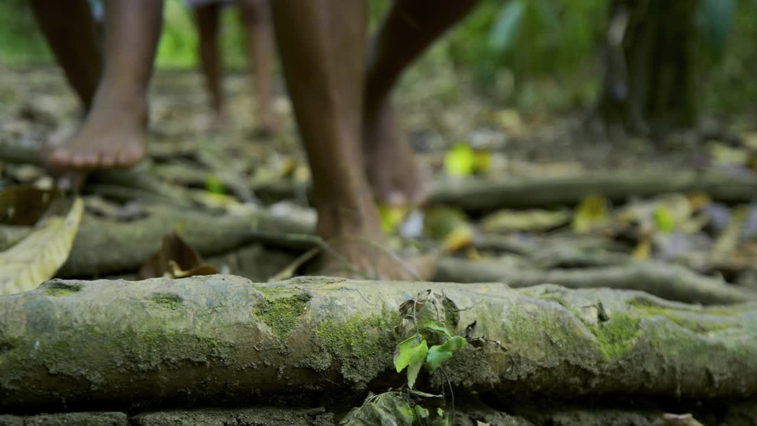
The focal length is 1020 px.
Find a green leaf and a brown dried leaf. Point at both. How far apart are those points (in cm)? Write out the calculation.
Green leaf: pixel (411, 357), depth ≈ 70.5 cm
Brown dried leaf: pixel (175, 260), depth ≈ 91.3 cm
Difference in the image plane ≈ 21.2 cm
Depth difference = 91.3 - 70.5 = 20.8 cm
Total distance = √(difference in the image plane² + depth difference²) = √(21.2² + 20.8²) = 29.7 cm
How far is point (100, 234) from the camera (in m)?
0.994
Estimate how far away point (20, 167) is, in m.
1.215
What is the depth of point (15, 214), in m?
0.995
